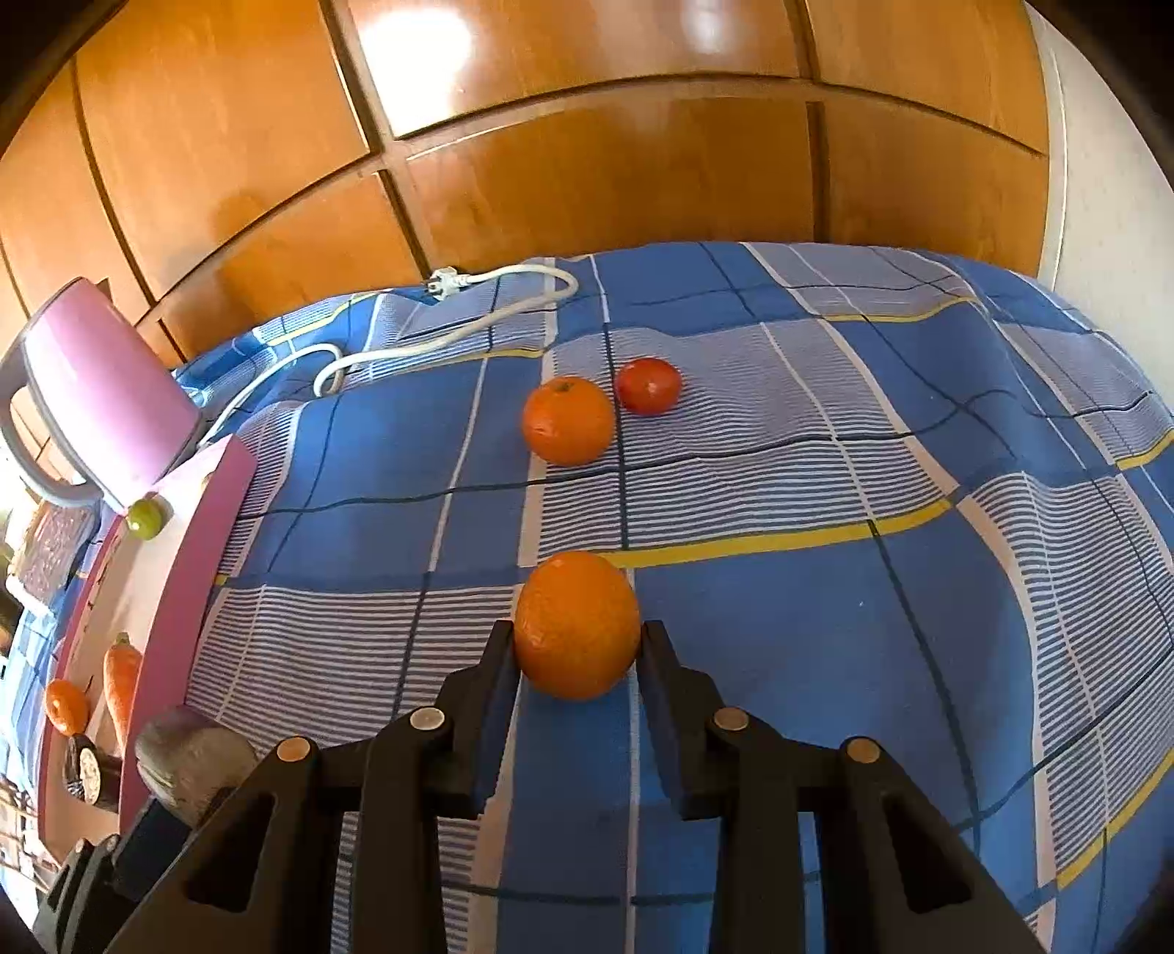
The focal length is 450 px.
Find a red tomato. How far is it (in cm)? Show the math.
Pixel: (648, 386)
Endpoints: (614, 386), (683, 386)
Span in pixels = 683 - 614 = 69 px
Real span ~ 3.2 cm
Depth = focal length * real span / span in pixels = 450 * 3.2 / 69 = 20.9 cm
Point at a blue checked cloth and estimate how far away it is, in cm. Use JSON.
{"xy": [808, 661], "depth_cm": 11.7}
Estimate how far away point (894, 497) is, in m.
0.146
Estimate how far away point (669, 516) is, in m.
0.166
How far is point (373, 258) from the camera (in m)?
0.361
